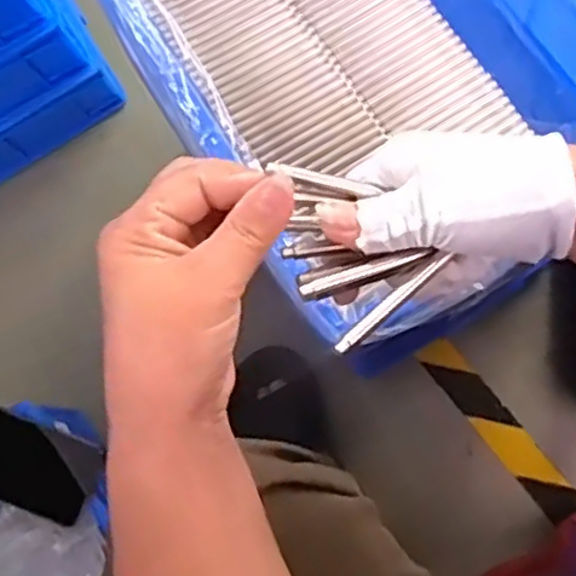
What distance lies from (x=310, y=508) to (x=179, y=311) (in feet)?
0.566

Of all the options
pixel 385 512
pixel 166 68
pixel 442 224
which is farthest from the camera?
pixel 385 512

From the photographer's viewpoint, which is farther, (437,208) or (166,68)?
(166,68)

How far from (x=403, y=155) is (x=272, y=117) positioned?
21.2cm

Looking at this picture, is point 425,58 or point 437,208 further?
point 425,58

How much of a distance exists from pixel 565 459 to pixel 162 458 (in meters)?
0.624

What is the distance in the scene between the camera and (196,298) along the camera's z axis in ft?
1.002

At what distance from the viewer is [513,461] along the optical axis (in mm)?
815

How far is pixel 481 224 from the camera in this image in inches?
11.98

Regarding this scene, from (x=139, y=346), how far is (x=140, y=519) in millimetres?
71

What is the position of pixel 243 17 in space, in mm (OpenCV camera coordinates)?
(-34, -210, 546)

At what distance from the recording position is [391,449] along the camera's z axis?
2.703 feet

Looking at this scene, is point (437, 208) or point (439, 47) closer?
point (437, 208)

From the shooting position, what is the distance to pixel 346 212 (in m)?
0.320

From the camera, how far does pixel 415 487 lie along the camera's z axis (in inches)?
32.22

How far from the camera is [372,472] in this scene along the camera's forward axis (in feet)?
2.685

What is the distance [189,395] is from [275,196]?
8.8 cm

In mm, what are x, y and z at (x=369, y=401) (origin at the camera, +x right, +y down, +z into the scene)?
(95, 123, 832)

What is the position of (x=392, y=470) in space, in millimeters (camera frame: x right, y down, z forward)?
(118, 195, 820)

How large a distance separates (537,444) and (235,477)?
1.859 ft

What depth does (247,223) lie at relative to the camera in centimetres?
31.4

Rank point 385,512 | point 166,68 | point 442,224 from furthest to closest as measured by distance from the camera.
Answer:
point 385,512 > point 166,68 > point 442,224

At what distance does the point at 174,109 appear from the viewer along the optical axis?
489mm
